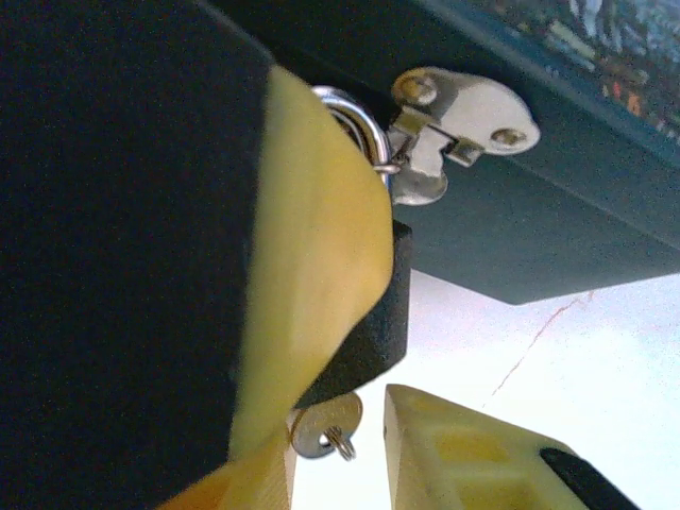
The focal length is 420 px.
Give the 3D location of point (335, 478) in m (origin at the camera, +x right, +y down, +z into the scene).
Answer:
(-0.001, 0.092, 0.170)

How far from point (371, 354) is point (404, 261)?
1.8 centimetres

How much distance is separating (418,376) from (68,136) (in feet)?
0.569

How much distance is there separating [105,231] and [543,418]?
9.01 inches

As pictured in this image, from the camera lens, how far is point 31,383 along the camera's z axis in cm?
2.6

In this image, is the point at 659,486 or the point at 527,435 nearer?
the point at 527,435

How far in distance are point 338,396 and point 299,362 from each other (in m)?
0.048

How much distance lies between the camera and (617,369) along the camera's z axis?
22.0cm

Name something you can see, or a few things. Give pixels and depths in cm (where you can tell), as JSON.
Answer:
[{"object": "blue painted tin", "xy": [553, 218]}, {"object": "hasp", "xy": [460, 119], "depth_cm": 7.3}, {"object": "key", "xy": [322, 425], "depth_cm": 8.5}, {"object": "padlock", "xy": [361, 119]}]

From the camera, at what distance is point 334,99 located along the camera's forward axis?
7.6 cm

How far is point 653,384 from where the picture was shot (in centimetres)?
23.1

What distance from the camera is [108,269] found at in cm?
2.7

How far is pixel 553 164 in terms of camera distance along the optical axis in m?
0.079

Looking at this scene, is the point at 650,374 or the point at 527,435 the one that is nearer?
the point at 527,435

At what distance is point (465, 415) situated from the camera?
7.5 cm

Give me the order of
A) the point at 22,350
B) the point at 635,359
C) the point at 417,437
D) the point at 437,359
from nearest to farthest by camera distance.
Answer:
the point at 22,350, the point at 417,437, the point at 437,359, the point at 635,359

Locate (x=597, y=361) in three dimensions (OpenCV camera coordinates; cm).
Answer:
(13.5, 5.5, 21.5)

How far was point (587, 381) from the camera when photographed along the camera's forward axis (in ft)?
0.701
